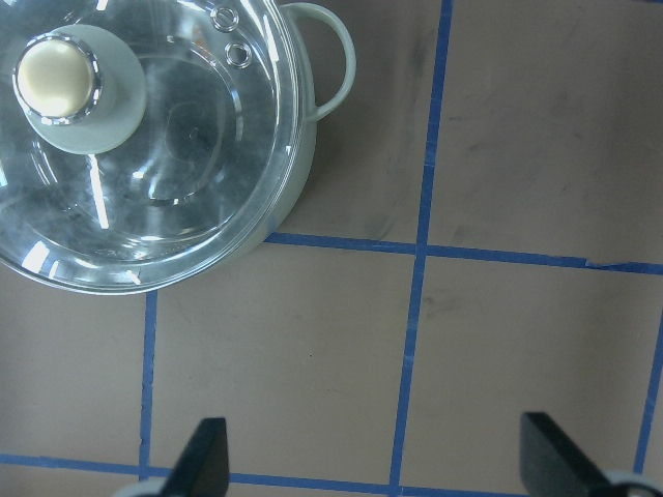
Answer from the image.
Q1. Guess how far the spot at 473,55 is from the lens.
A1. Estimated at 16.5 inches.

Q2. Compute the norm of the vector from the spot at 217,416 to the spot at 598,435.
A2. Estimated: 14.5 inches.

Q3. Check: the spot at 413,333 nearer than 41 inches to camera? Write 1 for yes and 0 for no.
A3. 1

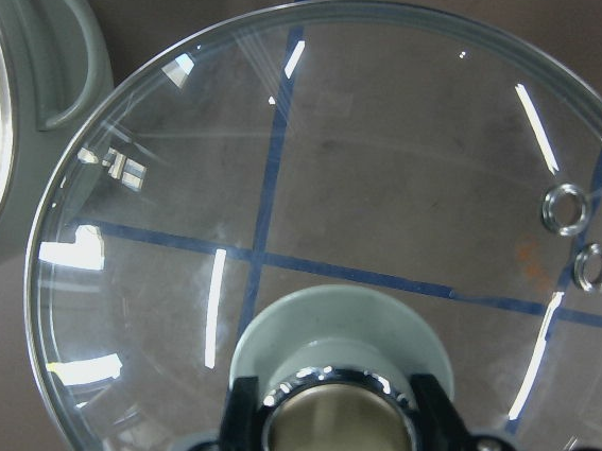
Q4. Guess how far the spot at 256,439 is from the lens.
A4. Estimated at 5.4 inches.

Q5. Compute the norm of the vector from the spot at 463,348 to the spot at 443,194.
A5. Estimated: 4.6 inches.

Q6. Check: the spot at 443,194 nearer than 9 inches to camera? Write 1 for yes and 0 for no.
A6. 0

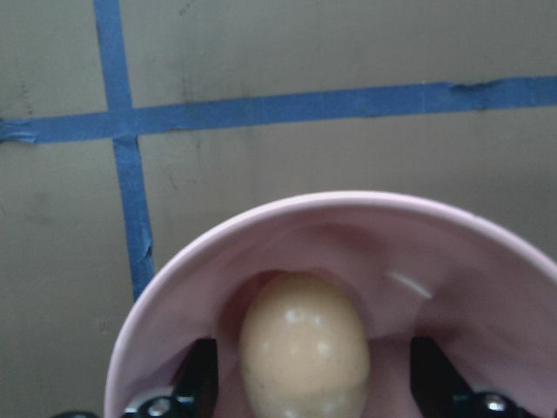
Q7. Guess how far the spot at 493,226 is from the lens.
A7. Estimated at 5.6 inches.

Q8. Compute the norm of the vector from the spot at 122,29 to the spot at 493,226.
A8. Estimated: 6.0 inches.

Q9. Check: the spot at 397,219 nearer than 2 inches to camera? Write 1 for yes and 0 for no.
A9. 0

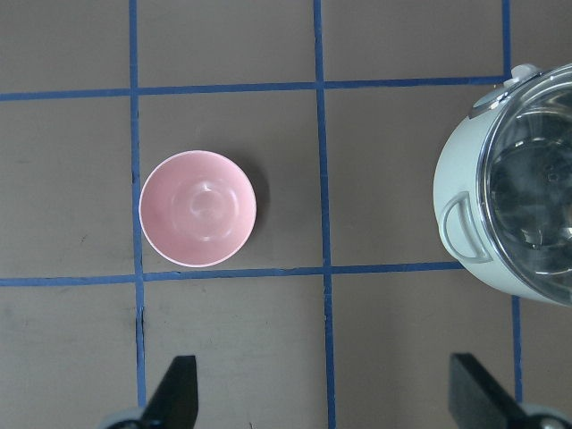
Q10. Guess how far the spot at 27,390 is from the lens.
A10. Estimated at 20.7 inches.

Q11. Compute the norm of the vector from the spot at 27,390 to the spot at 290,97.
A11. Estimated: 19.9 inches.

Q12. Check: the spot at 290,97 nearer than 27 inches to camera? Write 1 for yes and 0 for no.
A12. 1

